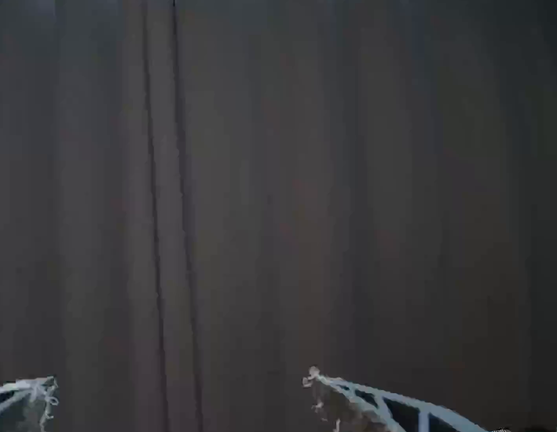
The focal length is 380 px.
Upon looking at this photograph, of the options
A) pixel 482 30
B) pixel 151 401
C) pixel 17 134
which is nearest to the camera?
pixel 151 401

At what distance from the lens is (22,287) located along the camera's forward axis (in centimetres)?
87.0

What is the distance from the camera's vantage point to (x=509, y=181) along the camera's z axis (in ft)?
3.399

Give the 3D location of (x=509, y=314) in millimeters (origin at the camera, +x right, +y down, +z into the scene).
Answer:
(601, 239, 997)

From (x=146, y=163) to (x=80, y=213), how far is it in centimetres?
21.6

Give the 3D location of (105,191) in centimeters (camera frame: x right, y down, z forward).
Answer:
(-43.2, -7.4, 93.4)

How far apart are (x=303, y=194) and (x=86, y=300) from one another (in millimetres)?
615

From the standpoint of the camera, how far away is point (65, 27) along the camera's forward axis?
3.291 feet

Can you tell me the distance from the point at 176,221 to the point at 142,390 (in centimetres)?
44.0

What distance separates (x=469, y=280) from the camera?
100.1cm

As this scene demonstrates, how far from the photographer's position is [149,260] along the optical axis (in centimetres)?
91.5

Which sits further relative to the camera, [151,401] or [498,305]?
[498,305]

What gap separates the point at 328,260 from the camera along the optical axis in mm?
976

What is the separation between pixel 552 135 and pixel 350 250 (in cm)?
64.4

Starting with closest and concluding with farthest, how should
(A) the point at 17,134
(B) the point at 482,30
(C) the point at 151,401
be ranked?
(C) the point at 151,401
(A) the point at 17,134
(B) the point at 482,30

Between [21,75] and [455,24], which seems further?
[455,24]

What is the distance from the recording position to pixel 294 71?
1.046 meters

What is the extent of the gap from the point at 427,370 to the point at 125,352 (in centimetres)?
76.8

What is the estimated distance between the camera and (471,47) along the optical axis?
108.1 cm

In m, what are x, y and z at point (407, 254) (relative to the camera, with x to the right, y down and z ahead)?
(0.322, 0.090, 0.998)

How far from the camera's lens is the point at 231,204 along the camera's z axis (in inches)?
38.25

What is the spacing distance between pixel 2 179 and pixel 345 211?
917 millimetres

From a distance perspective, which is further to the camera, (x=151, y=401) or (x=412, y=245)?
(x=412, y=245)
